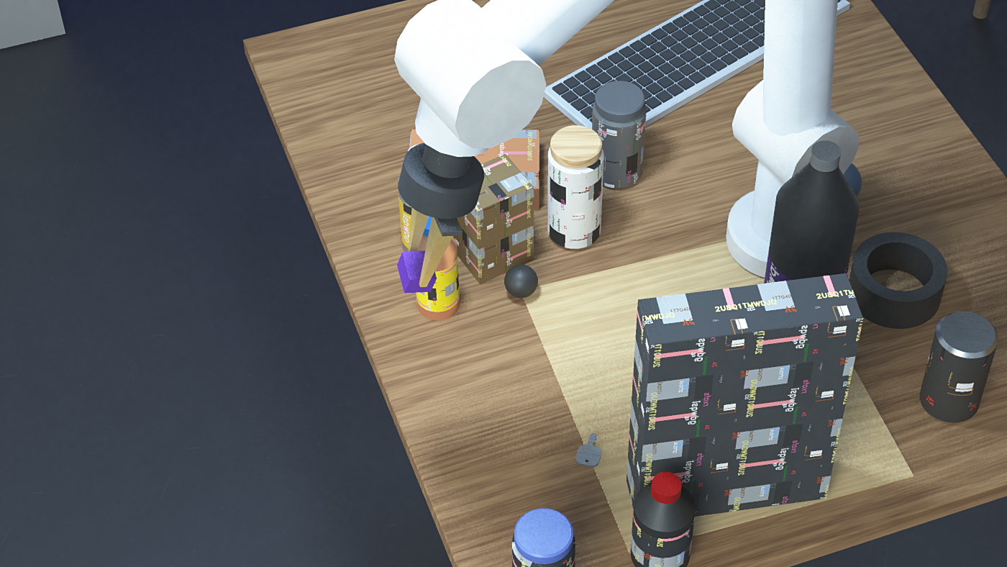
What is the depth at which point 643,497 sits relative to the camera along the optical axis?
1.876 meters

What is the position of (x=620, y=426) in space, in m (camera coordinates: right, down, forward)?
(0.130, 0.159, 2.061)

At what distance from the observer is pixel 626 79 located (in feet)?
7.919

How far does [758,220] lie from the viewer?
2.184 metres

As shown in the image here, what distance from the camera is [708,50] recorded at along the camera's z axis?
245.4 cm

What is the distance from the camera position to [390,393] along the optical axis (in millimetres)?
2097

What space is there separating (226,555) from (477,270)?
35.31 inches

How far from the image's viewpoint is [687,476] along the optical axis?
192.0 cm

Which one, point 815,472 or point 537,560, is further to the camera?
point 815,472

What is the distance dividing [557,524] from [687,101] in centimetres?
77.1

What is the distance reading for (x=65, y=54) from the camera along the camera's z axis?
364.2 cm

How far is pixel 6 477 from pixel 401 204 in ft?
3.667

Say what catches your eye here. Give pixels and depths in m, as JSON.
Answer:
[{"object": "key", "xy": [588, 453], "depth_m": 2.032}, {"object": "bottle", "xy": [662, 523], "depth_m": 1.861}]

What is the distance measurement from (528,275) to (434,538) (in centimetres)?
83.9

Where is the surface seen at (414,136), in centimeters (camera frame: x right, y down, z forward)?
(-11.1, -18.4, 231.8)

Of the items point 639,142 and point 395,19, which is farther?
point 395,19

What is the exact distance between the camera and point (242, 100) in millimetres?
3548

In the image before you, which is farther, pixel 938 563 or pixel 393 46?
pixel 938 563
